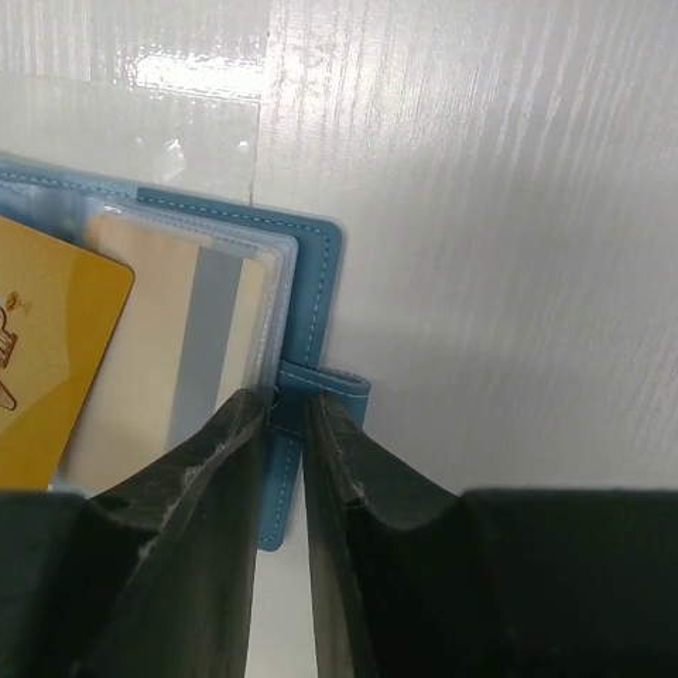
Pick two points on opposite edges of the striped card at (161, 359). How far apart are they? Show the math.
True size ≈ 4.5 cm
Edge pixels: (106, 354), (257, 370)
Apparent size = sqrt((257 - 106)^2 + (370 - 354)^2) = 152 px
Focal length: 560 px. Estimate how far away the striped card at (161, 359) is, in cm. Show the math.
Distance = focal length * true size / apparent size = 560 * 4.5 / 152 = 16.6 cm
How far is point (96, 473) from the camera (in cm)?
17.2
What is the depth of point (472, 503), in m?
0.033
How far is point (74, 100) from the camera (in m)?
0.152
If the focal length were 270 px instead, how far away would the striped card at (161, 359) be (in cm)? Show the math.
Distance = focal length * true size / apparent size = 270 * 4.5 / 152 = 8.0 cm
